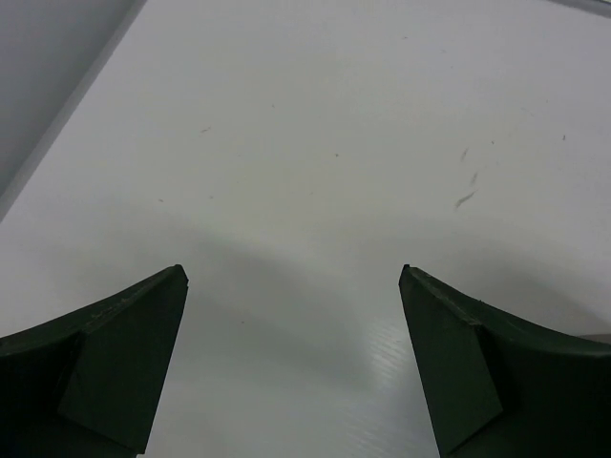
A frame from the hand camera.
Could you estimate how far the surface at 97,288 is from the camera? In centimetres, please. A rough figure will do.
30 centimetres
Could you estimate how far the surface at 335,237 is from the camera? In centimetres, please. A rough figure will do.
30 centimetres
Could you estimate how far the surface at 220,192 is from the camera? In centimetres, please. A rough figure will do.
31 centimetres
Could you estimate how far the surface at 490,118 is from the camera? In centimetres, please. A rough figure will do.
32 centimetres
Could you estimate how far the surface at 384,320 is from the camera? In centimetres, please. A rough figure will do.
28 centimetres
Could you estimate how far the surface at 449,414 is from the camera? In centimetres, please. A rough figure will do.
10 centimetres
